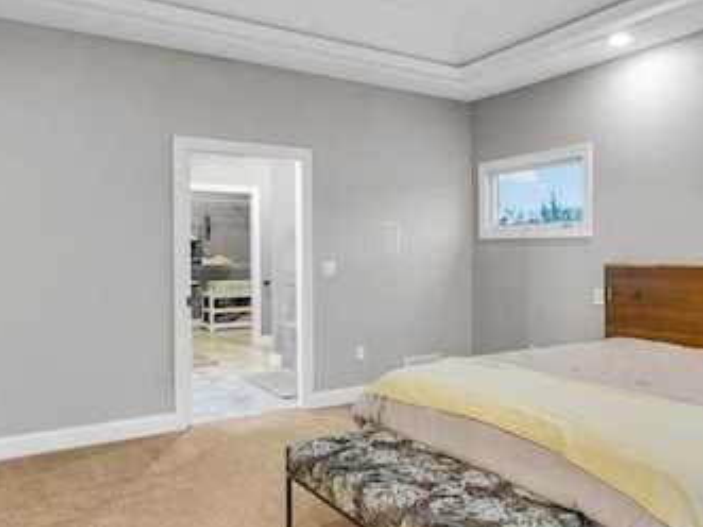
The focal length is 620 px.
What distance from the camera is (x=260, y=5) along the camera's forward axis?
420cm

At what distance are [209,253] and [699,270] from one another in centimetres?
981

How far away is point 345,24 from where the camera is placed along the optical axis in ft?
14.7

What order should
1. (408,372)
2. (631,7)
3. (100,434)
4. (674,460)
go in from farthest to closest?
(100,434), (631,7), (408,372), (674,460)

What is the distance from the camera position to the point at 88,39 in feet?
14.1

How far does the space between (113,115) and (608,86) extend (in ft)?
11.5

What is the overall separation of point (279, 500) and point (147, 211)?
2246 millimetres

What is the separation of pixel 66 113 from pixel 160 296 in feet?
4.37

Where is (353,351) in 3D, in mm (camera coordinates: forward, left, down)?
(5324, -49, 740)

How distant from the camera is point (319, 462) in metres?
2.62

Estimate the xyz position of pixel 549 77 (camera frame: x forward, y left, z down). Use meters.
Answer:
(4.87, -1.63, -1.52)

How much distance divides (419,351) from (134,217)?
263 cm

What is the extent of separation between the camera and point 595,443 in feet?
6.36

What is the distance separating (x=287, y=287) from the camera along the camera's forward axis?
6.78 meters

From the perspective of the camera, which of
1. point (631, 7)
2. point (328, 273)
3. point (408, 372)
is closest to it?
point (408, 372)

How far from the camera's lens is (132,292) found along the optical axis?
14.7ft

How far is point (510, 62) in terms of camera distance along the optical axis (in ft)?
15.2

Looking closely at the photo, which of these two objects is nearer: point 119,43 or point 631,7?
point 631,7

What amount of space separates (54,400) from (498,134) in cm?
399

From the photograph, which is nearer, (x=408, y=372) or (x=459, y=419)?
(x=459, y=419)

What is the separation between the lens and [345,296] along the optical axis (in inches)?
208

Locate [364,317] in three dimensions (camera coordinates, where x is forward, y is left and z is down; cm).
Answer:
(536, -14, 46)
